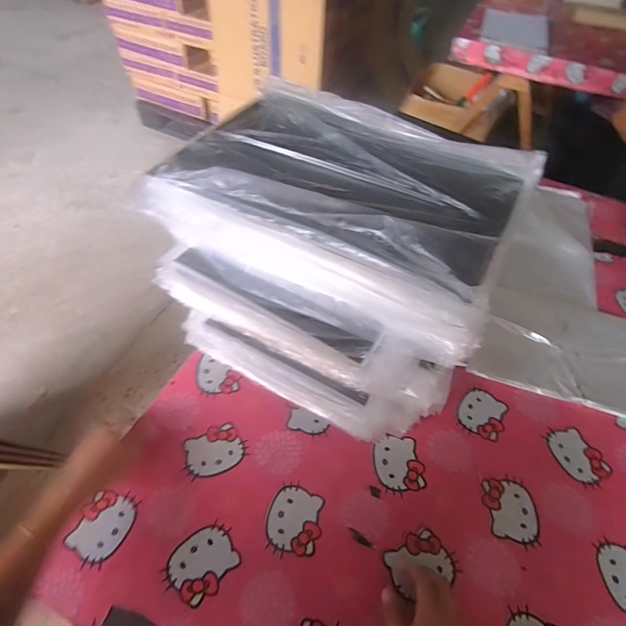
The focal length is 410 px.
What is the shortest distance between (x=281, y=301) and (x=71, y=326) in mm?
1729

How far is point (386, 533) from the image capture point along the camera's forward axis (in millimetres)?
557

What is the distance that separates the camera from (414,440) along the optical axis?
0.635 meters

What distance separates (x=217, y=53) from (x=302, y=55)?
0.583 m

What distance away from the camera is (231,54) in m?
2.287

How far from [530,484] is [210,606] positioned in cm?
47.2

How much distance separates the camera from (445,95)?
2.300m

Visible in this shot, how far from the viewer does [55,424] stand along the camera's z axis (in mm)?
1546

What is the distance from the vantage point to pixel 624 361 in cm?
72.5

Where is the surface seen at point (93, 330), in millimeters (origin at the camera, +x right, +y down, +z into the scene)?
(-976, 80, 1831)

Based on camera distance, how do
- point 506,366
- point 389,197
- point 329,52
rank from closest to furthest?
point 389,197, point 506,366, point 329,52

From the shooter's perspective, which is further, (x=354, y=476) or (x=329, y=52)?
(x=329, y=52)

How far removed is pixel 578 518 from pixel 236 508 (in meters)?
0.487

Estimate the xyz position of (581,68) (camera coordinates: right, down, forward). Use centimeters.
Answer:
(109.3, -99.4, 163.6)

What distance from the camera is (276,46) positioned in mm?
2141

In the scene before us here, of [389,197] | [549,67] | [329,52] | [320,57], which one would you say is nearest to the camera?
[389,197]

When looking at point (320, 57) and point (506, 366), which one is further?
point (320, 57)

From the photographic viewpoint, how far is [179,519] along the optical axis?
55.8cm

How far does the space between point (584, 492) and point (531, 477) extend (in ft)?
0.247

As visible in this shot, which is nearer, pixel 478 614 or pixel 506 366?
pixel 478 614

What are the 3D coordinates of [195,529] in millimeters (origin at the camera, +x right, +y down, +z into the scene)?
(-158, 290, 552)

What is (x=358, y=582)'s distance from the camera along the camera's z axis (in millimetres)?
527

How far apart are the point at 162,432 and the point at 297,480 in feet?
0.694
